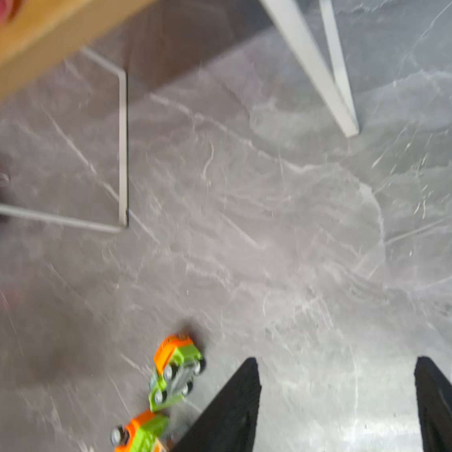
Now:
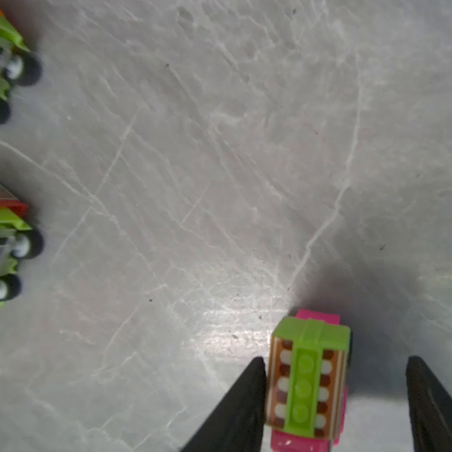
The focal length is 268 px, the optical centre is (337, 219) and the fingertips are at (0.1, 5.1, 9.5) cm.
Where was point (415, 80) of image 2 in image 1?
[382, 358]
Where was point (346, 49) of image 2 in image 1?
[344, 343]
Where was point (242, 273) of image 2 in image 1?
out of view
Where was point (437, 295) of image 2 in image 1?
out of view
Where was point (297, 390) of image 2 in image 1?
out of view
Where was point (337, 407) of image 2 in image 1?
out of view
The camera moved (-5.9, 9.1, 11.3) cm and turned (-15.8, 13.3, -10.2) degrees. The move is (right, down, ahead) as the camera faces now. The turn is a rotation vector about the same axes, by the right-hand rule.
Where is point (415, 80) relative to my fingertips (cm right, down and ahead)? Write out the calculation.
In image 1: (382, 358)
Lens distortion: small, but non-square pixels can throw off triangulation
Depth by eye ≈ 10.8 cm
Right of the camera ≈ 3.2 cm
Down from the camera ≈ -5.2 cm
Offset = (right, down, depth) - fingertips = (3.2, -5.2, 10.8) - (0.1, 5.1, 9.5) = (3.1, -10.3, 1.3) cm
Is that point where the fingertips would close? no
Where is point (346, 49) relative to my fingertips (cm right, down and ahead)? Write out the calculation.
In image 1: (344, 343)
Lens distortion: small, but non-square pixels can throw off triangulation
Depth by eye ≈ 10.9 cm
Right of the camera ≈ 0.4 cm
Down from the camera ≈ -6.5 cm
Offset = (right, down, depth) - fingertips = (0.4, -6.5, 10.9) - (0.1, 5.1, 9.5) = (0.3, -11.6, 1.4) cm
Is that point where the fingertips would close? no
